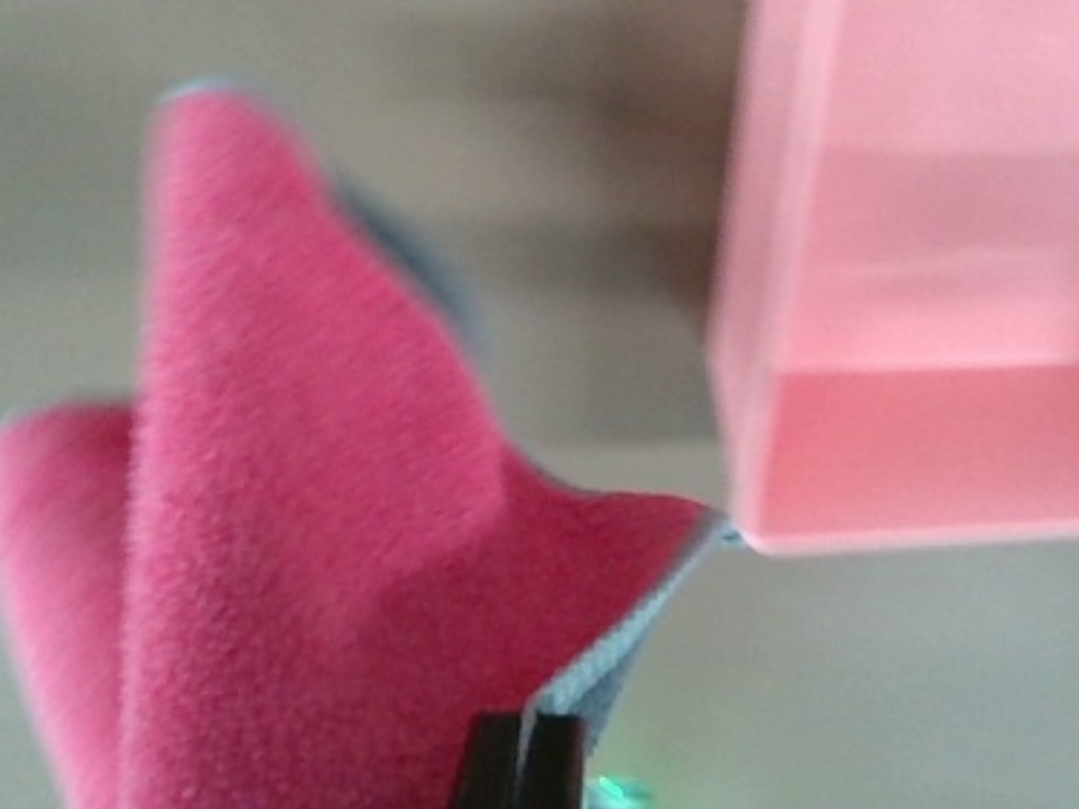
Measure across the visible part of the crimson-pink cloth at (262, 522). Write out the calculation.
Physical span ≈ 9.9 cm
Edge pixels: (50, 757), (440, 328)
Span in the image = √((440 - 50)² + (757 - 328)²) = 580 px
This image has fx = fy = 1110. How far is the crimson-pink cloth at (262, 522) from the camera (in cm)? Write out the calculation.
Distance = focal length · physical span / span in the image = 1110 · 9.9 / 580 = 18.9 cm
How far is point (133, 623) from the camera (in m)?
0.17
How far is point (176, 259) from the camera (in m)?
0.21
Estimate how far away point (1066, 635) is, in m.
0.64
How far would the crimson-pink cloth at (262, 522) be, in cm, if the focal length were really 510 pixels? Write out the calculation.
Distance = focal length · physical span / span in the image = 510 · 9.9 / 580 = 8.7 cm
